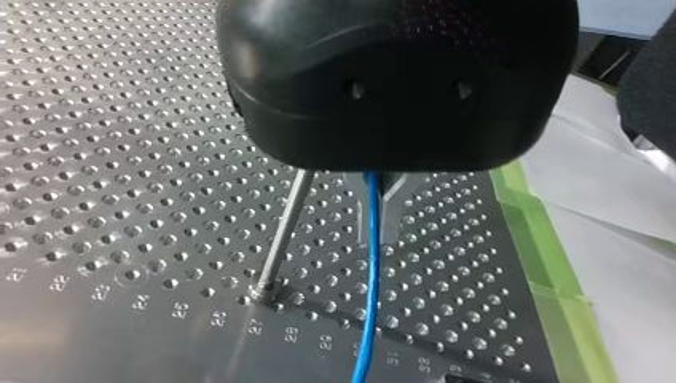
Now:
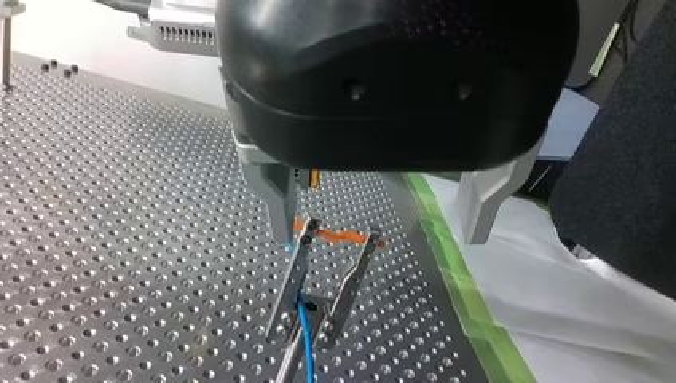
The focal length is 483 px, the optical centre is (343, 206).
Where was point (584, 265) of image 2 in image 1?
[642, 156]
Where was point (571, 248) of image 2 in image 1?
[632, 137]
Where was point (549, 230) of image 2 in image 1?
[612, 117]
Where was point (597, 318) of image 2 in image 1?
[644, 206]
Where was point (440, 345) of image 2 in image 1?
[470, 207]
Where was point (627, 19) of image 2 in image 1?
out of view
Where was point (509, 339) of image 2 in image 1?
[543, 210]
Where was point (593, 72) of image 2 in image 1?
out of view
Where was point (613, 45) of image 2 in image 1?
out of view
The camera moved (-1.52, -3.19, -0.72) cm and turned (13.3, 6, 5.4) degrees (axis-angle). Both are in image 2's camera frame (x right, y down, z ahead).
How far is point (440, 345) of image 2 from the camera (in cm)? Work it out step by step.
Match in image 1: (470, 207)
Lens distortion: small
Without the rotation = (470, 207) rotated by (-13.3, -6, -5.4) degrees = (424, 310)
Parallax in y = 310 - 345 = -35 px
Pixels from centre = 310 - 206 = 104 px
Depth = (focal length * move down - pixels from centre * move ahead) / parallax = (483 * (-3.19) - 104 * (-0.72)) / (-35) = (-1540.77 - (-74.88)) / (-35) = -1465.89 / (-35) = 41.9 cm
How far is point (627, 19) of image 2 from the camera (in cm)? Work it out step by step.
Match in image 1: out of view, so can't triangulate
Depth: about 109.1 cm
